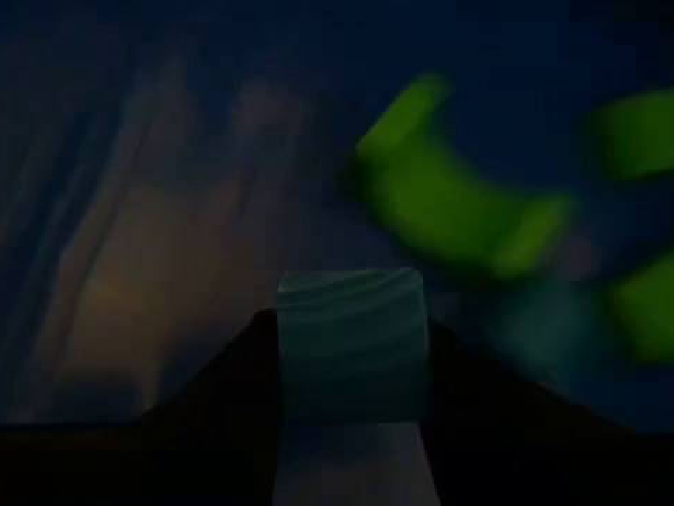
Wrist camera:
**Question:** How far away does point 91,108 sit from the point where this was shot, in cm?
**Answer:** Approx. 14.5 cm.

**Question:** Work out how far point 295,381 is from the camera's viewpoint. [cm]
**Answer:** Approx. 8.8 cm.

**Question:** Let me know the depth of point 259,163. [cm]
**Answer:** Approx. 15.9 cm.

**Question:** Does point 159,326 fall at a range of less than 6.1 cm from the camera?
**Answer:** No.

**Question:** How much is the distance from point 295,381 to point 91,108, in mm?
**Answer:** Approx. 118 mm.

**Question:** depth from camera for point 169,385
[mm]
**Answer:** Approx. 135 mm.

